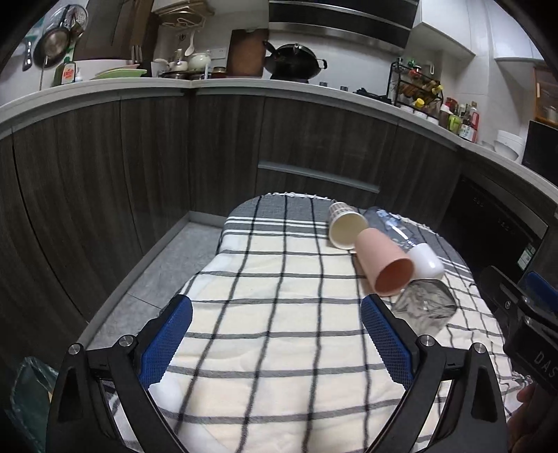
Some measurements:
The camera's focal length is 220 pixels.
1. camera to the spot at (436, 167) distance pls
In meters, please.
0.788m from the camera.
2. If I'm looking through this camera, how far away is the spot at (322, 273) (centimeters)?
32.7cm, roughly.
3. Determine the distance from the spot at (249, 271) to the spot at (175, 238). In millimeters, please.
That's roughly 962mm.
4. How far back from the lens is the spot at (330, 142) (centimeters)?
86.1cm, roughly.
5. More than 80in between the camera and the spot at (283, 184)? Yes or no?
No.
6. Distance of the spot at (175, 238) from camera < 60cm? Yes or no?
No.
